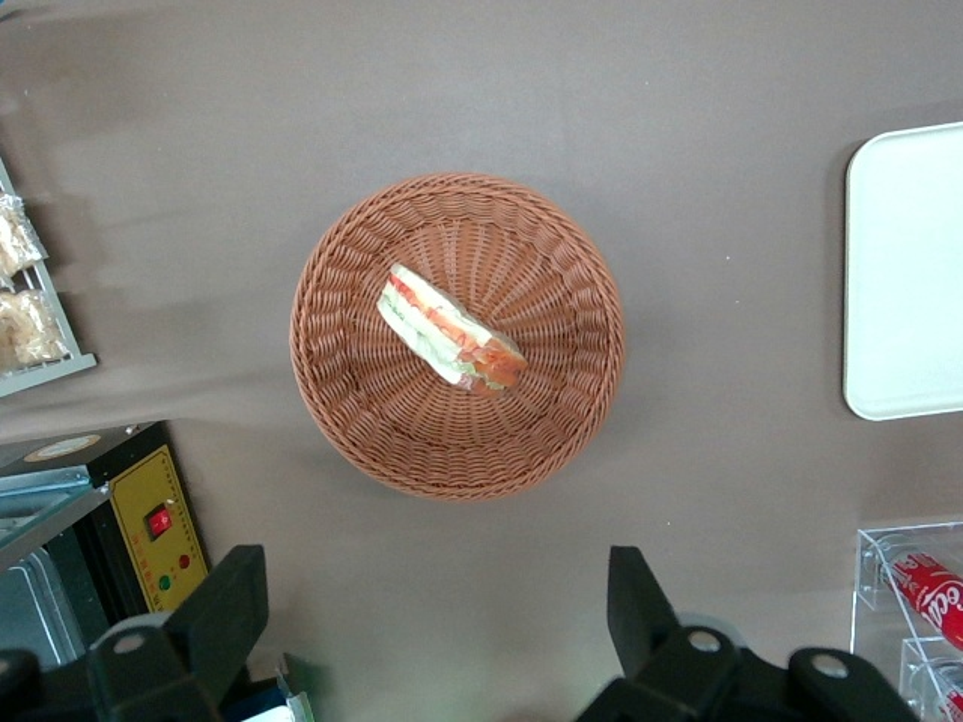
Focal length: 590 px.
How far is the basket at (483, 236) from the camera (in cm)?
51.7
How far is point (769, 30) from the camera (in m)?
0.49
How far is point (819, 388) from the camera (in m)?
0.57
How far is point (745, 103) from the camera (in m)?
0.51
